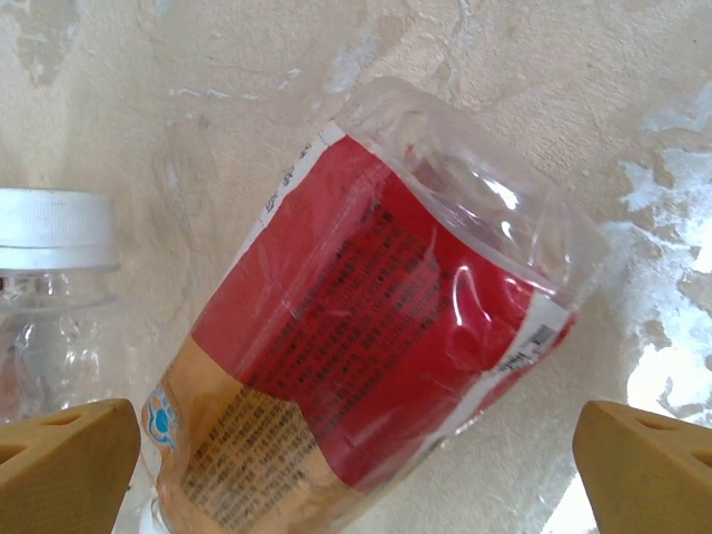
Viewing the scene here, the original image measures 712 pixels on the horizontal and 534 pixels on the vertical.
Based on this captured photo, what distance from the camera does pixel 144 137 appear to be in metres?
0.148

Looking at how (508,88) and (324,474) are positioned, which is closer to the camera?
(324,474)

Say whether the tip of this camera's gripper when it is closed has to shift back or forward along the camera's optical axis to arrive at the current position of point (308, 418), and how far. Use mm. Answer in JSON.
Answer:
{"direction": "back", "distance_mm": 19}

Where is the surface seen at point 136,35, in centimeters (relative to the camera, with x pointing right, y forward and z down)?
(-7.2, 14.4, -7.6)

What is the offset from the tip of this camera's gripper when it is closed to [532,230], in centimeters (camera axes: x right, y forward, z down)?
(4.6, 2.0, -4.3)

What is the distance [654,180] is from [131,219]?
159mm

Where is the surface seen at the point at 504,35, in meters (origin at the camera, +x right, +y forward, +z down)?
(0.039, 0.112, -0.059)

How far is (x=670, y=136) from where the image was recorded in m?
0.104

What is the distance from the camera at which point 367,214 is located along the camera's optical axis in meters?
0.066

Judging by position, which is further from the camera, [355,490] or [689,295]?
[689,295]

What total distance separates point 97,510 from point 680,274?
0.138 metres

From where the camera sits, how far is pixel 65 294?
6.43 inches

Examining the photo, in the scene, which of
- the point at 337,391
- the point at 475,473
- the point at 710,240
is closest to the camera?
the point at 337,391

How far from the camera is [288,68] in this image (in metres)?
0.130

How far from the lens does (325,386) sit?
0.239ft

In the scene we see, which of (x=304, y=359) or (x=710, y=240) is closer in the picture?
(x=304, y=359)

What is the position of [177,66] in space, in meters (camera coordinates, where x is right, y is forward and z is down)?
(-0.057, 0.141, -0.064)

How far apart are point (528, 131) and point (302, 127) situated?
0.064m

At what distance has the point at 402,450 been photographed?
7.6cm

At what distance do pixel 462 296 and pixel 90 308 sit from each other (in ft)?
0.497

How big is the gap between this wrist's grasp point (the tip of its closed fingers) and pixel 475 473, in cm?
5.6

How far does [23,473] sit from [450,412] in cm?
6.5

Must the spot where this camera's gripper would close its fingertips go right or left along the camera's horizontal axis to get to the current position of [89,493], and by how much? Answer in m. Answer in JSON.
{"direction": "left", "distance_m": 0.049}

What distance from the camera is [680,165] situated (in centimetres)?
10.4

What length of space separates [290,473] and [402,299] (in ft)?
0.127

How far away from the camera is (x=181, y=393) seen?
0.092 metres

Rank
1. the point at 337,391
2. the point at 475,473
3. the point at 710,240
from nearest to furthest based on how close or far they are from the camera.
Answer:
the point at 337,391
the point at 710,240
the point at 475,473
